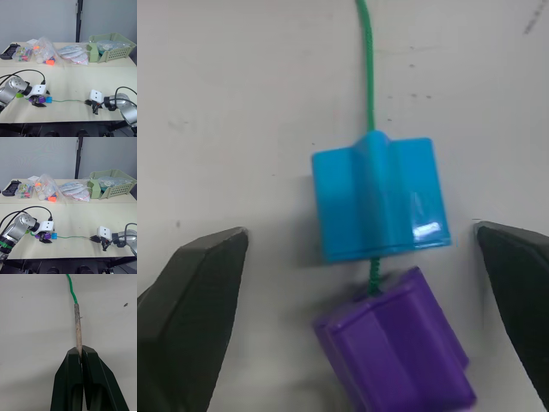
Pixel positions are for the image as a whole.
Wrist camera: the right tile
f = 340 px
Input: is the surface at (377, 133) closer than 17 cm to the camera
Output: Yes.
Input: From this vantage point, how far off is the purple cube seen at (398, 352)? A rough figure will do.
Output: Approximately 8 cm.
Input: Could you tell me how far apart the purple cube seen at (398, 352) and the surface at (205, 218) really are? A rough figure will do.
Output: Approximately 7 cm.
